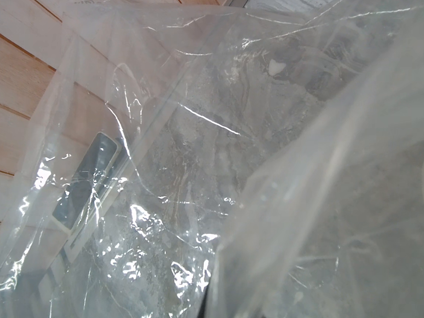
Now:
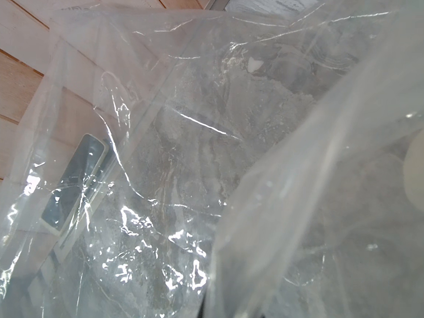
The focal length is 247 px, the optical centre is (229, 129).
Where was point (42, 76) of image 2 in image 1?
[54, 71]
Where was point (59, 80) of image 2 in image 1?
[71, 75]
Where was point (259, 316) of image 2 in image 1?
on the gripper
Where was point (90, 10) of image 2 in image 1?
[107, 6]
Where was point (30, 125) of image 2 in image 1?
[43, 122]
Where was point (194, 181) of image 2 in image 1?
[210, 188]
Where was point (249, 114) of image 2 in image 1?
[270, 120]
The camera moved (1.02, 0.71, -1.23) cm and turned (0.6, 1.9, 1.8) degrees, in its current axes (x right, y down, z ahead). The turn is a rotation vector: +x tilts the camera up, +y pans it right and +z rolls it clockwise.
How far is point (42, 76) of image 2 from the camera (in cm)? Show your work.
Same point in image 1: (54, 71)
Lens distortion: small
With the camera's turn undone = (54, 71) rotated by (-0.6, -1.9, -1.8) degrees = (40, 78)
Parallax in x = 40 - 42 = -2 px, too small to triangulate
Depth by eye ≈ 31.9 cm
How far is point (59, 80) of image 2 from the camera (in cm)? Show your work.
Same point in image 1: (71, 75)
Lens distortion: small
With the camera's turn undone = (71, 75) rotated by (-0.6, -1.9, -1.8) degrees = (58, 82)
Parallax in y = 82 - 80 = 2 px, too small to triangulate
Depth by eye ≈ 32.9 cm
